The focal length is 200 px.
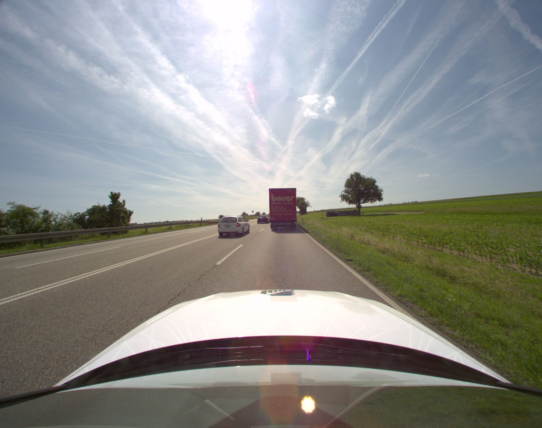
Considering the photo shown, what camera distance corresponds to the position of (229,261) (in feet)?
21.7

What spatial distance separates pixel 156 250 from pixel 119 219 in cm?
1244

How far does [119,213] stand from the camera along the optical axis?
60.6 feet

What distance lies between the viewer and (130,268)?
5986 millimetres

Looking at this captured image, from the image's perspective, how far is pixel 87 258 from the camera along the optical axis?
304 inches

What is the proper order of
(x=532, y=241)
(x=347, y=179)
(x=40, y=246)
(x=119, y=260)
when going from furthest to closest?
(x=347, y=179) → (x=40, y=246) → (x=532, y=241) → (x=119, y=260)

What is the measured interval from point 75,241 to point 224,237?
366 inches

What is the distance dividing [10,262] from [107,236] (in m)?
7.45

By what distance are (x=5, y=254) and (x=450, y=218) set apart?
37902 mm

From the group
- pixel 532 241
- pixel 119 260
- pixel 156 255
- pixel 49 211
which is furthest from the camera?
pixel 49 211

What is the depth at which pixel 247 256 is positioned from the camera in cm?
737

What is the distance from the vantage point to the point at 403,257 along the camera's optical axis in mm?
7152

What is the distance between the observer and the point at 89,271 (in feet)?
18.7

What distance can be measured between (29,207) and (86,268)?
38.0 ft

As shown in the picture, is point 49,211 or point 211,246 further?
point 49,211

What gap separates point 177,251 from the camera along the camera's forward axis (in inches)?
345

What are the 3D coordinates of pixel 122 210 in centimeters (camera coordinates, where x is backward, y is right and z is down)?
(-1910, -1433, -17)

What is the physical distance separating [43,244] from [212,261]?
10698 millimetres

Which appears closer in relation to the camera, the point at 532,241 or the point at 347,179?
the point at 532,241

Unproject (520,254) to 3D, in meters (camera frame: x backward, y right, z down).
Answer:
(-7.45, 9.03, 1.53)

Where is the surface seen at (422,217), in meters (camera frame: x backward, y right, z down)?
(-30.86, 22.41, 0.71)

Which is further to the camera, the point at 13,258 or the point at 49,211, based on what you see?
the point at 49,211

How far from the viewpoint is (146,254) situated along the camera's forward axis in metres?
8.26
